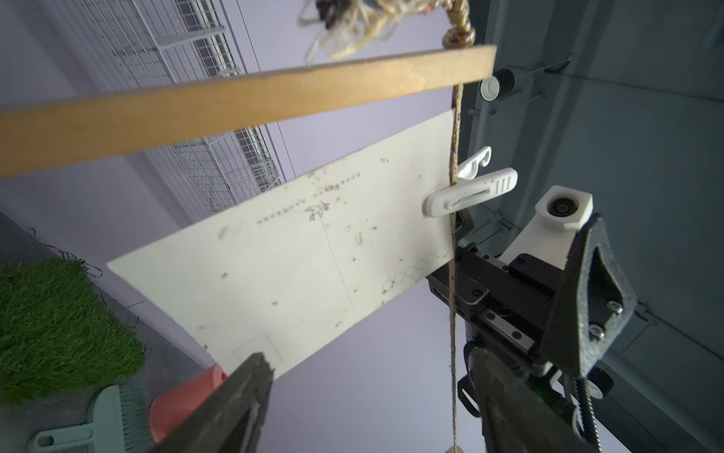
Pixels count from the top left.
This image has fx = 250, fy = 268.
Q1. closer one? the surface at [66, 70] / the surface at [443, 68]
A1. the surface at [443, 68]

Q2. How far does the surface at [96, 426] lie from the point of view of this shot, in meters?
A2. 0.367 m

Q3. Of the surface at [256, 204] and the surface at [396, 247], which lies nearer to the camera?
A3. the surface at [256, 204]

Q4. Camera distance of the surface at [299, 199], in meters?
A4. 0.106 m

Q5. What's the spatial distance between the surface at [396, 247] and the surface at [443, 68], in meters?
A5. 0.085 m

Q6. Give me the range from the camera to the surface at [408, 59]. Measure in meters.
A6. 0.096 m

